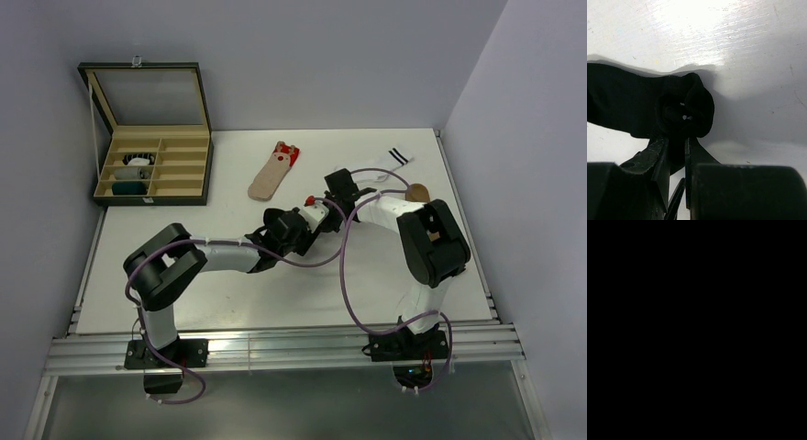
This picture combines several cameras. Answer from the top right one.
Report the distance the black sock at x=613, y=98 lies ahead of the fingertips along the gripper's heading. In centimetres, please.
Roughly 4.8 cm.

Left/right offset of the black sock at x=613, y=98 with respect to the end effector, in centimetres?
7.1 cm to the left.

